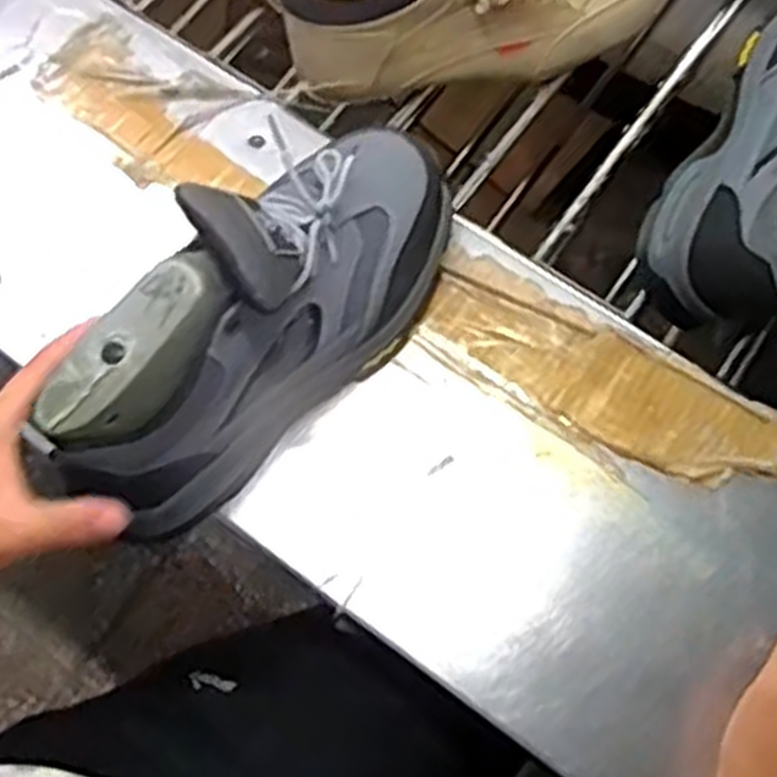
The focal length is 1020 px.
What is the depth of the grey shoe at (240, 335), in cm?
55.4
